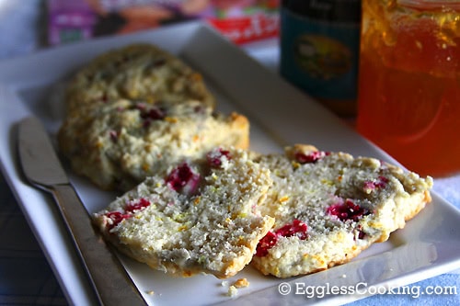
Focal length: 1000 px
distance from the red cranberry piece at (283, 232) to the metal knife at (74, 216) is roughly 8cm
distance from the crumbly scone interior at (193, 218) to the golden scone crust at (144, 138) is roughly 6cm
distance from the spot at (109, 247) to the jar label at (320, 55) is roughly 16cm
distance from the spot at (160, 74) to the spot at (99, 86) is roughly 3cm
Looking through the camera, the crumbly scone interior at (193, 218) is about 36cm away.
